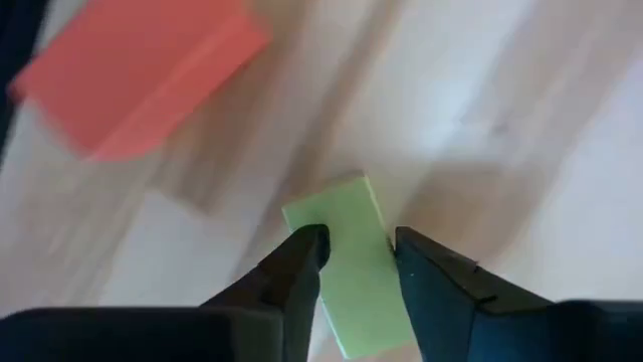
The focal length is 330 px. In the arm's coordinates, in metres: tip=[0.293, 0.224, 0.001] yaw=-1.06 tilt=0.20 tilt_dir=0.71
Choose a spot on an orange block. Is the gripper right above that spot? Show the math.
Orange block: at (142, 55)
Going straight down, the gripper lands at: (356, 237)
Offset right in the image ≈ -0.053 m
Offset up in the image ≈ 0.054 m
Image right, in the arm's axes = (cos(yaw), sin(yaw)) = (cos(-1.06), sin(-1.06)) = (0.489, -0.872)
Image up, in the arm's axes = (-sin(yaw), cos(yaw)) = (0.872, 0.489)
Move = offset right × image right + offset up × image up = -0.053 × (0.489, -0.872) + 0.054 × (0.872, 0.489) = (0.021, 0.073) m
Target = tip + move = (0.293, 0.224) + (0.021, 0.073) = (0.314, 0.297) m
Distance to move = √(0.021² + 0.073²) = 0.076 m
Lined up (within 0.02 m)? 0.076 ≥ 0.02, so no
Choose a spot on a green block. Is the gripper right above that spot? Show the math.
Green block: at (365, 308)
Going straight down, the gripper lands at: (356, 237)
Offset right in the image ≈ 0.003 m
Offset up in the image ≈ -0.022 m
Image right, in the arm's axes = (cos(yaw), sin(yaw)) = (cos(-1.06), sin(-1.06)) = (0.489, -0.872)
Image up, in the arm's axes = (-sin(yaw), cos(yaw)) = (0.872, 0.489)
Move = offset right × image right + offset up × image up = 0.003 × (0.489, -0.872) + (-0.022) × (0.872, 0.489) = (-0.018, -0.013) m
Target = tip + move = (0.293, 0.224) + (-0.018, -0.013) = (0.275, 0.211) m
Distance to move = √((-0.018)² + (-0.013)²) = 0.022 m
Lined up (within 0.02 m)? 0.022 ≥ 0.02, so no
